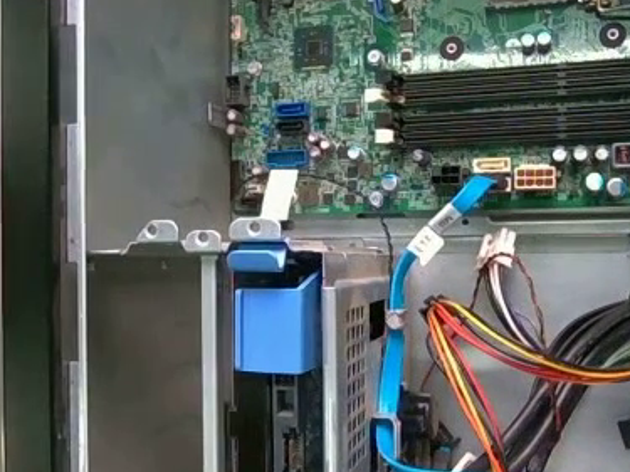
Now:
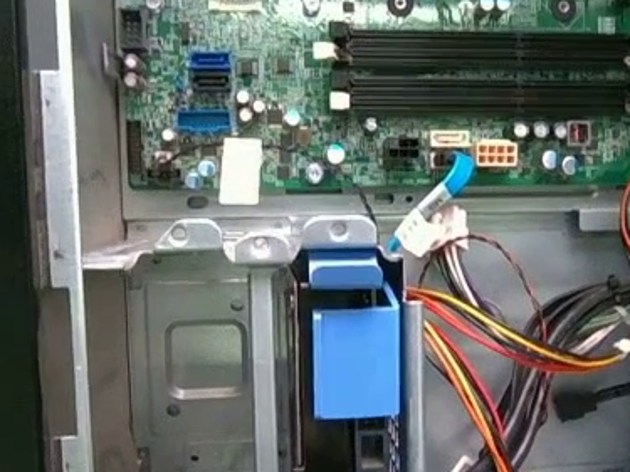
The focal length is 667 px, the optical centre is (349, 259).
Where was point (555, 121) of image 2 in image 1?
[597, 144]
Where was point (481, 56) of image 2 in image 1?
[524, 88]
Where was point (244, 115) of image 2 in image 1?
[313, 152]
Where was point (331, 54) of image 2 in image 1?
[379, 97]
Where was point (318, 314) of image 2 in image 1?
[239, 291]
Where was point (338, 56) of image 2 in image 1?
[388, 98]
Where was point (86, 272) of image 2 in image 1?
[91, 254]
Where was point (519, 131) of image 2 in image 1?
[558, 156]
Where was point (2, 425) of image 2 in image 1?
[32, 348]
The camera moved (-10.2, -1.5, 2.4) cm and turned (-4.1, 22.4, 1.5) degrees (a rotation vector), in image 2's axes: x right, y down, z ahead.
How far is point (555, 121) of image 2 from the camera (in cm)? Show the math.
Match in image 1: (597, 144)
Lens distortion: small
With the camera's turn undone = (597, 144) rotated by (4.1, -22.4, -1.5) degrees = (324, 100)
Parallax in x = 324 - 555 = -231 px
Pixels from centre = 324 - 349 = -25 px
Depth = (focal length · move right - pixels from centre · move ahead) / parallax = (667 · (-10.2) - (-25) · 2.4) / (-231) = (-6803.4 - (-60)) / (-231) = -6743.4 / (-231) = 29.2 cm
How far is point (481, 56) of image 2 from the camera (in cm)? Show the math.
Match in image 1: (524, 88)
Lens distortion: small
With the camera's turn undone = (524, 88) rotated by (4.1, -22.4, -1.5) degrees = (254, 39)
Parallax in x = 254 - 481 = -227 px
Pixels from centre = 254 - 349 = -95 px
Depth = (focal length · move right - pixels from centre · move ahead) / parallax = (667 · (-10.2) - (-95) · 2.4) / (-227) = (-6803.4 - (-228)) / (-227) = -6575.4 / (-227) = 29.0 cm
